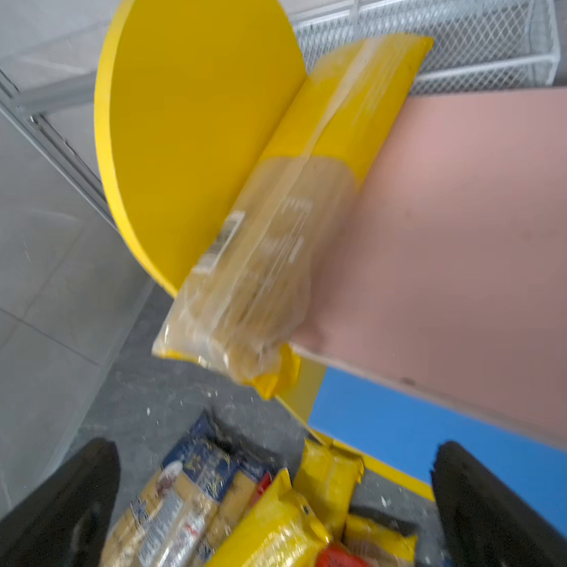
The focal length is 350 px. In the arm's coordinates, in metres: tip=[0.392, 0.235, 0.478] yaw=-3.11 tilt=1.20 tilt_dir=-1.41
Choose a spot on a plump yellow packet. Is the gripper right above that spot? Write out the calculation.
Plump yellow packet: at (377, 544)
Going straight down, the gripper lands at: (389, 545)
Offset right in the image ≈ -0.014 m
Offset up in the image ≈ 0.000 m
Image right, in the arm's axes = (cos(yaw), sin(yaw)) = (cos(-3.11), sin(-3.11)) = (-1.000, -0.032)
Image up, in the arm's axes = (-sin(yaw), cos(yaw)) = (0.032, -1.000)
Move = offset right * image right + offset up * image up = -0.014 * (-1.000, -0.032) + 0.000 * (0.032, -1.000) = (0.014, 0.000) m
Target = tip + move = (0.392, 0.235) + (0.014, 0.000) = (0.406, 0.235) m
Distance to move = sqrt(0.014^2 + 0.000^2) = 0.014 m
Lined up (within 0.02 m)? 0.014 < 0.02, so yes
